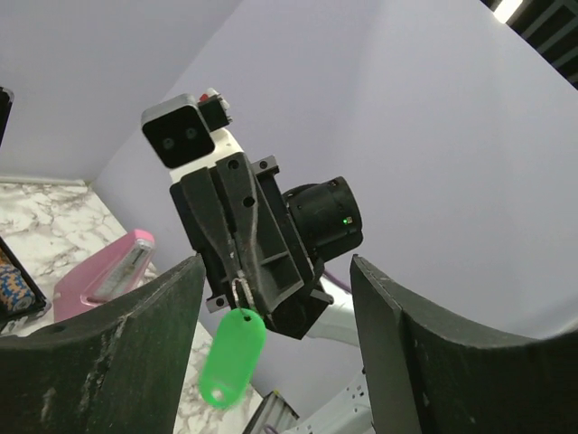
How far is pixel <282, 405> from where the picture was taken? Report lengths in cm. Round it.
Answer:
Roughly 88 cm
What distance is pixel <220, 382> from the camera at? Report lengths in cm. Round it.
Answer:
Roughly 15 cm
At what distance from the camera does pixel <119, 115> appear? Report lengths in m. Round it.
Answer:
Roughly 0.85 m
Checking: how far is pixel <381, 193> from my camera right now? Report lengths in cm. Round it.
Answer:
Roughly 79 cm
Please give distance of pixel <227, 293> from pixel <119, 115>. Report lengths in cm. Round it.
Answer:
Roughly 78 cm
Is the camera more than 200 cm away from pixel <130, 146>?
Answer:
No
